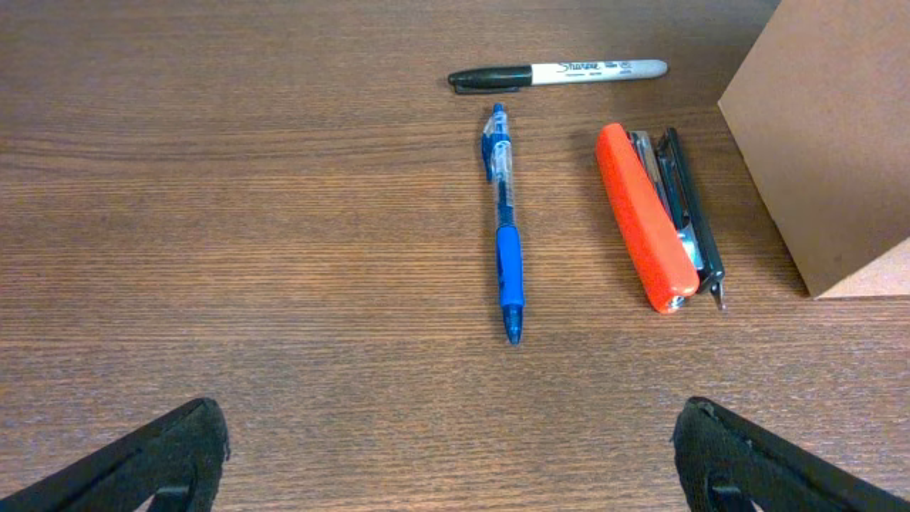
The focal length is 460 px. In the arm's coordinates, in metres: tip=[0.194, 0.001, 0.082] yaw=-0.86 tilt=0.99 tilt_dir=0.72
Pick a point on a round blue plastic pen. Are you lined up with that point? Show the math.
Round blue plastic pen: at (505, 229)
Spot straight below the gripper: (454, 471)
Offset right in the image: about 0.024 m
Offset up in the image: about 0.106 m
Image right, in the arm's axes = (cos(yaw), sin(yaw)) = (cos(-0.86), sin(-0.86)) = (0.652, -0.758)
Image up, in the arm's axes = (-sin(yaw), cos(yaw)) = (0.758, 0.652)
Move = offset right * image right + offset up * image up = 0.024 * (0.652, -0.758) + 0.106 * (0.758, 0.652) = (0.096, 0.051) m
Target = tip + move = (0.194, 0.001) + (0.096, 0.051) = (0.290, 0.052) m
Length of the move = sqrt(0.096^2 + 0.051^2) = 0.109 m
Lined up (within 0.02 m)? 0.109 >= 0.02, so no
